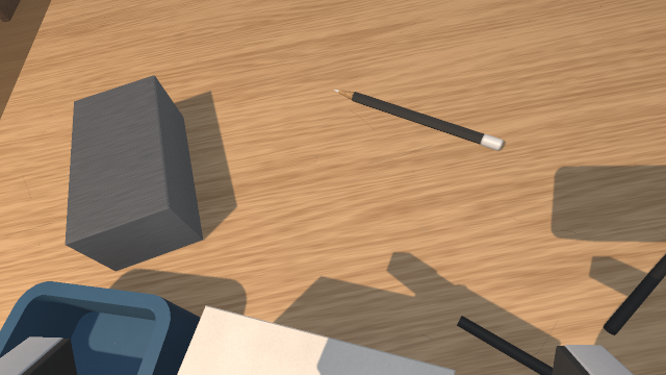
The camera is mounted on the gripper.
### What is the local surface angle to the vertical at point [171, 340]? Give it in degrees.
0 deg

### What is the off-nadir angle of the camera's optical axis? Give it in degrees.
32 deg

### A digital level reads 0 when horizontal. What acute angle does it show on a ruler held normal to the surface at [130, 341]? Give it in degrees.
90 deg

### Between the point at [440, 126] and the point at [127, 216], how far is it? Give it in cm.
21cm

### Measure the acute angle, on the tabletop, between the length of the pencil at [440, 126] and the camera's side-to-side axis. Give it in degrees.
30 deg

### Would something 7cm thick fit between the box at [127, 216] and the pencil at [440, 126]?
Yes

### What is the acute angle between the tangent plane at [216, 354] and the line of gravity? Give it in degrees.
90 deg

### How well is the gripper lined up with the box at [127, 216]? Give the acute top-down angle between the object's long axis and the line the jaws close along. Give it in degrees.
70 deg

